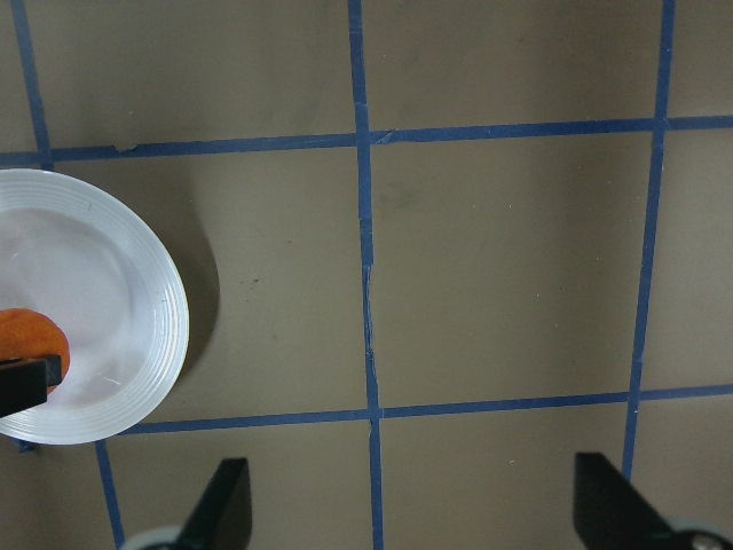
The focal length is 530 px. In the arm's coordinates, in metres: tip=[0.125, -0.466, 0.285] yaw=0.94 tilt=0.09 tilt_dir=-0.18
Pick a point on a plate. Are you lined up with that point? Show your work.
Plate: pixel (83, 262)
Where the gripper would land: (369, 277)
Gap right in the image ≈ -0.227 m
Gap up in the image ≈ 0.021 m
Image right, in the arm's axes = (cos(yaw), sin(yaw)) = (cos(0.94), sin(0.94)) = (0.590, 0.808)
Image up, in the arm's axes = (-sin(yaw), cos(yaw)) = (-0.808, 0.590)
Move = gap right × image right + gap up × image up = -0.227 × (0.590, 0.808) + 0.021 × (-0.808, 0.590) = (-0.151, -0.171) m
New position = tip + move = (0.125, -0.466) + (-0.151, -0.171) = (-0.026, -0.637) m
Distance to move = √((-0.151)² + (-0.171)²) = 0.228 m
Lined up (within 0.02 m)? 0.228 ≥ 0.02, so no
